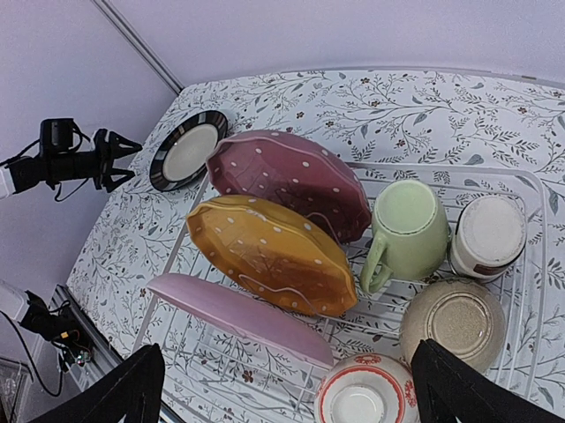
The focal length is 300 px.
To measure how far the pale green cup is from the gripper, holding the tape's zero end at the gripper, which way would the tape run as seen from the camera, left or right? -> right
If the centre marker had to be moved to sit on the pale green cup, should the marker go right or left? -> right
